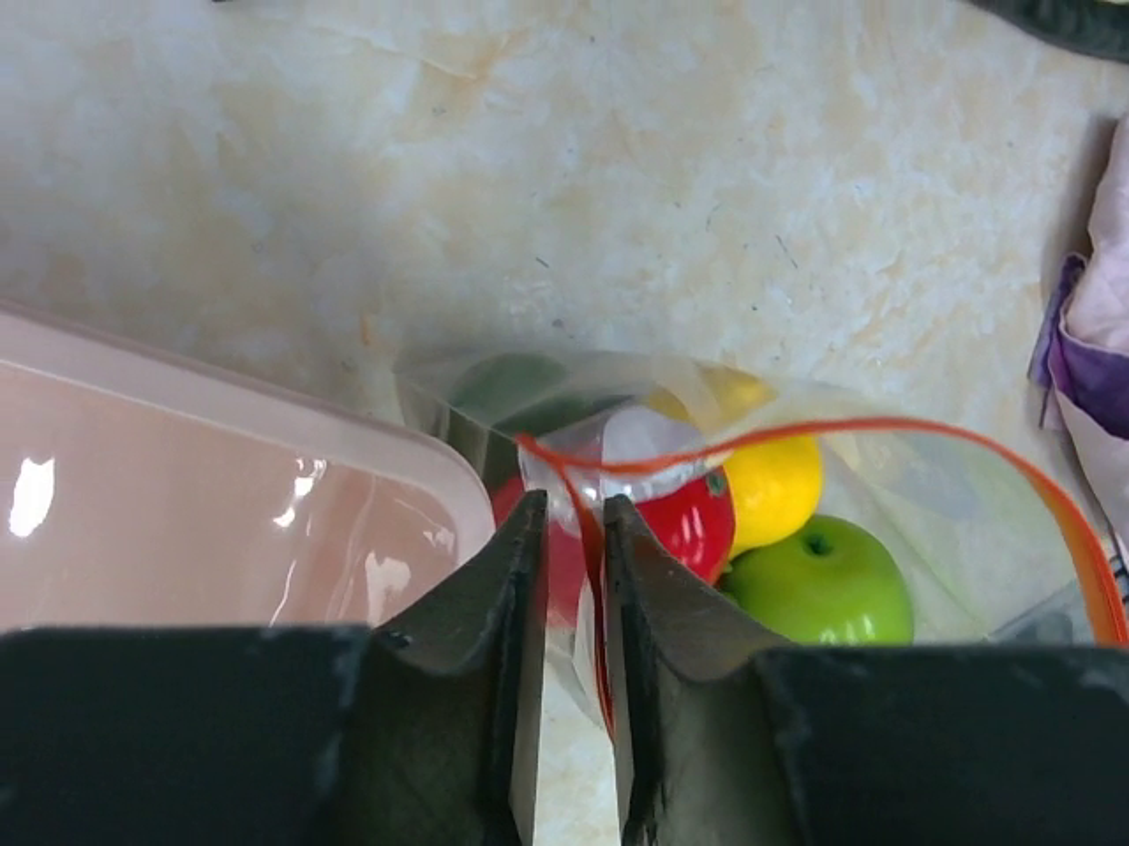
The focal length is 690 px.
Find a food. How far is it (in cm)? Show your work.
Location: (773, 476)
Edge pixels: (771, 441), (779, 540)
Apparent span = √((779 - 771)² + (540 - 441)²) = 99 px
Real span ≈ 3.8 cm
Depth = focal length · real span / apparent span = 690 · 3.8 / 99 = 26.5 cm
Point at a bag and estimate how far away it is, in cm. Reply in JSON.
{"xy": [946, 536], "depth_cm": 49.0}
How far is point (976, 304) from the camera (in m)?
0.472
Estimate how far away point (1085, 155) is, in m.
0.494
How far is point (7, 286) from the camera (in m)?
0.257
